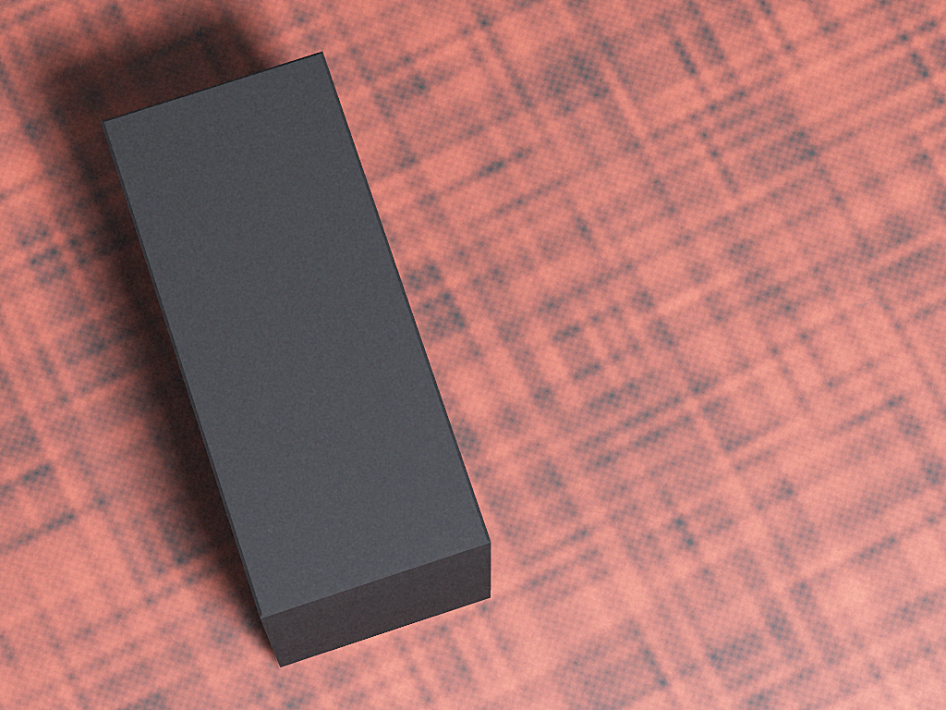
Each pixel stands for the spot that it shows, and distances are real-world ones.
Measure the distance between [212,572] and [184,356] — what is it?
6.0 cm

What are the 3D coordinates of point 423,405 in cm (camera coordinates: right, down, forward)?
(-0.9, 0.9, 52.2)

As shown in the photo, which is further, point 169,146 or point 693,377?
point 693,377

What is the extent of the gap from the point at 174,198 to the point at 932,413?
0.499 feet

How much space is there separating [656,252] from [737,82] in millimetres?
39

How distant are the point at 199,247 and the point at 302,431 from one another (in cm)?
3.8

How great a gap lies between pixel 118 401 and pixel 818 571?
0.449 ft

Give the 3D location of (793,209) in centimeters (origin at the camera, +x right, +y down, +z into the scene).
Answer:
(6.2, -2.8, 58.7)

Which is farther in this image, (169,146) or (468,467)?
(468,467)

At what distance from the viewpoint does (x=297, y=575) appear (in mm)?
515

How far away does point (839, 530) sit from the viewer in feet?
1.87

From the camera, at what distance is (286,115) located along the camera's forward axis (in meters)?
0.54

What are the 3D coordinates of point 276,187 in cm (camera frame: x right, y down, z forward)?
(-3.5, -3.0, 53.3)

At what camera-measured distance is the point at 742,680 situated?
56.3cm

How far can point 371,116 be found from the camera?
23.33 inches

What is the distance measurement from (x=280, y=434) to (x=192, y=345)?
0.02 meters

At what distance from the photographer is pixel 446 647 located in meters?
0.56

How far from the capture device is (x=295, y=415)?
522mm

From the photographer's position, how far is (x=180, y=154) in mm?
535

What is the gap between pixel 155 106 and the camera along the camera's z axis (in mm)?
537
